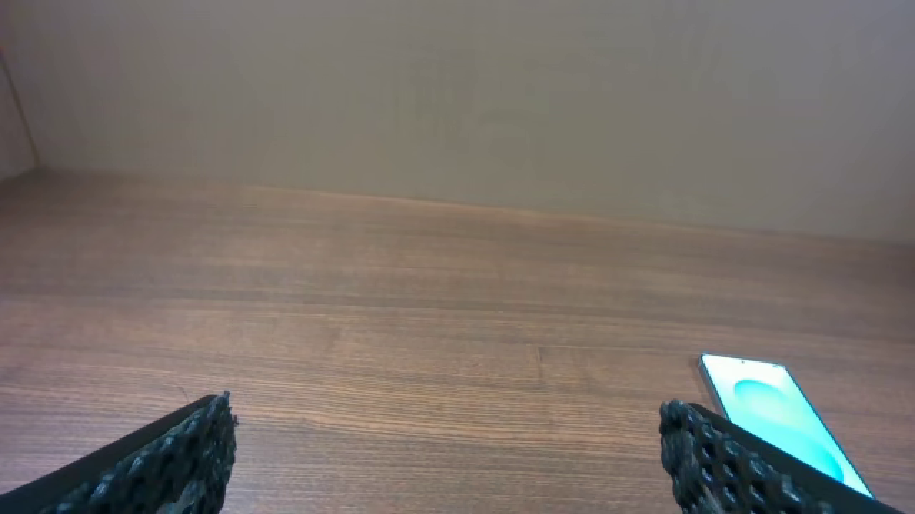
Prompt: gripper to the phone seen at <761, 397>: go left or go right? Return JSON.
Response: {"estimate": "right"}

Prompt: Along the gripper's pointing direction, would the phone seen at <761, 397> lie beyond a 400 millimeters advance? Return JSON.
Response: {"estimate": false}

